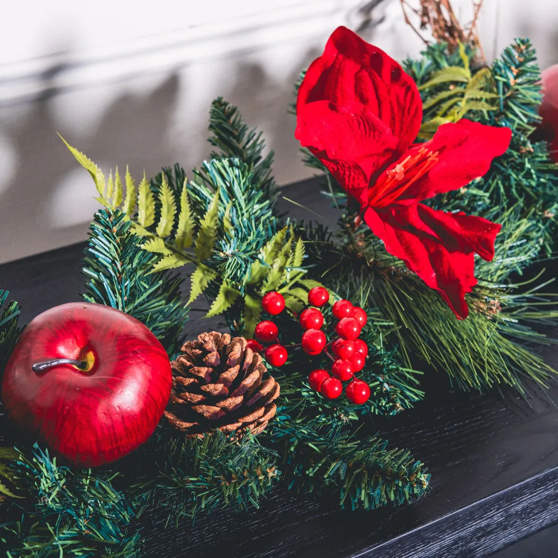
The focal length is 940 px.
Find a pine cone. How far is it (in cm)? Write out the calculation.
Pixel: (220, 387)
Edge pixels: (172, 376), (276, 405)
Size in pixels = √((276 - 172)² + (405 - 376)²) = 108 px
Physical size ≈ 4.9 cm
Depth = focal length · physical size / size in pixels = 940 · 4.9 / 108 = 42.6 cm
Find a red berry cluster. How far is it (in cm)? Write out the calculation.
Pixel: (319, 344)
Edge pixels: (263, 298), (369, 388)
Size in pixels = √((369 - 263)² + (388 - 298)²) = 139 px
Physical size ≈ 6.8 cm
Depth = focal length · physical size / size in pixels = 940 · 6.8 / 139 = 46.0 cm
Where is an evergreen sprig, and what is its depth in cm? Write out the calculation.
Pixel: (347, 465)
Edge pixels: (270, 440), (426, 490)
Size in pixels = √((426 - 270)² + (490 - 440)²) = 164 px
Physical size ≈ 7.6 cm
Depth = focal length · physical size / size in pixels = 940 · 7.6 / 164 = 43.6 cm
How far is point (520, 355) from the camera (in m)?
0.51
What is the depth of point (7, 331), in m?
0.43
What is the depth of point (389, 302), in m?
0.52
